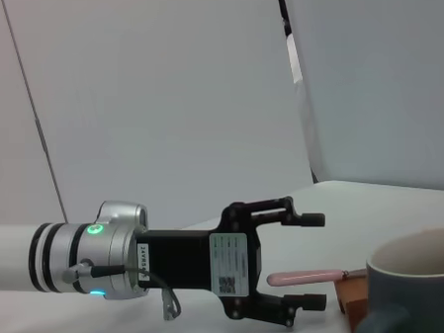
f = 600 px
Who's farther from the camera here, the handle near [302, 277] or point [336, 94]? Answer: point [336, 94]
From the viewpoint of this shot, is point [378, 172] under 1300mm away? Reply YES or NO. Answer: YES.
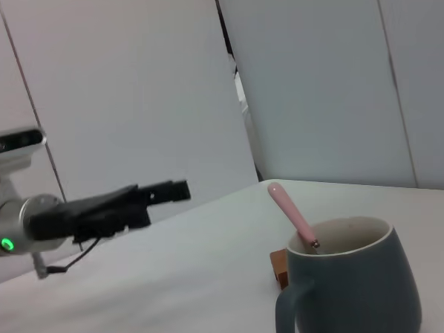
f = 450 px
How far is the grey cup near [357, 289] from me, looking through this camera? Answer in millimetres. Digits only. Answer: 290
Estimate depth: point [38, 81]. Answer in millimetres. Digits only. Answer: 835
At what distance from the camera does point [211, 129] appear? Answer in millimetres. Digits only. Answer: 988
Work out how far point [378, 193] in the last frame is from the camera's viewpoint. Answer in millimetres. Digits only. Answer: 724
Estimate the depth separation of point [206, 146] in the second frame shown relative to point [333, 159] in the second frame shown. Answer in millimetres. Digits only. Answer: 144
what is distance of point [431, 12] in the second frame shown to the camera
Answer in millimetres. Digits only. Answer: 581
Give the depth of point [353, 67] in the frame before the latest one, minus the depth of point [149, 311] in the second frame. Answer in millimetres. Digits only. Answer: 385
